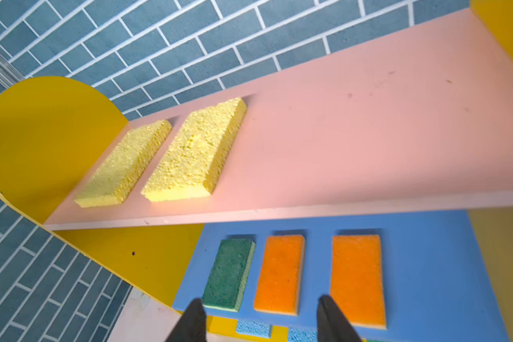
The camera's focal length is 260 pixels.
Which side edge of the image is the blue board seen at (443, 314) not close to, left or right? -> Left
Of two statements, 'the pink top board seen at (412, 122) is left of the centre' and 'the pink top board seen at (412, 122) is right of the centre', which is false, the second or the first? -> The first
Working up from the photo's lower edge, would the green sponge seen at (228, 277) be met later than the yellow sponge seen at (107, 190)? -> No
